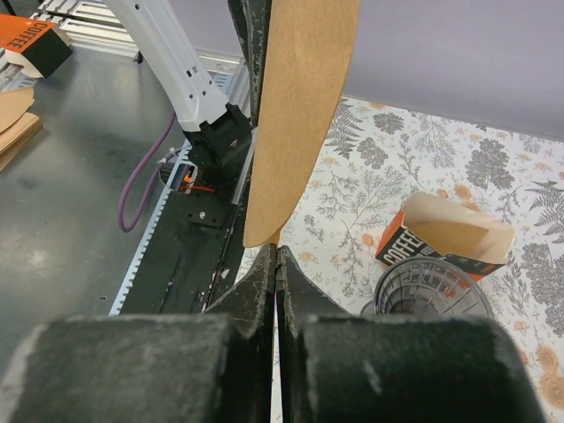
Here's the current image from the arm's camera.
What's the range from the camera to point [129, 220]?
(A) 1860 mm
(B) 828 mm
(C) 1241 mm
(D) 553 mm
D
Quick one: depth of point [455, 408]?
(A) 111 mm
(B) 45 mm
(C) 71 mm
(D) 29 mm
D
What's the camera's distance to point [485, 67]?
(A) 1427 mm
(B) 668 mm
B
